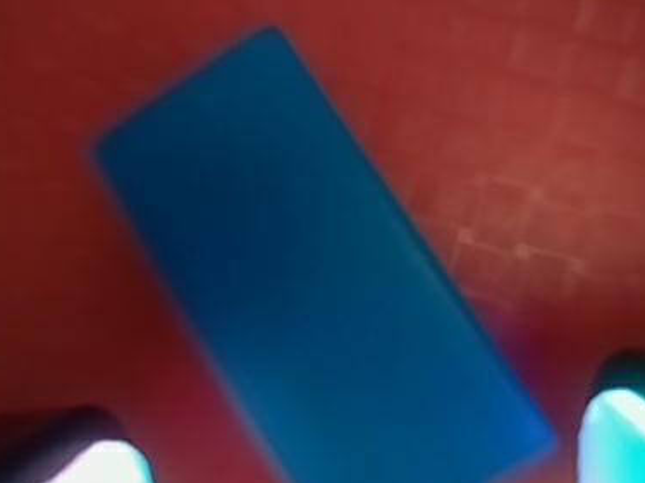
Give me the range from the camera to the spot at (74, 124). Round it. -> The camera is 0.10 m from the spot at (74, 124).
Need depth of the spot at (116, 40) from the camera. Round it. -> I'd estimate 0.10 m.
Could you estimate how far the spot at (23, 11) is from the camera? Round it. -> The spot at (23, 11) sits about 0.10 m away.
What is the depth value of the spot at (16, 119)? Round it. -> Close to 0.10 m.
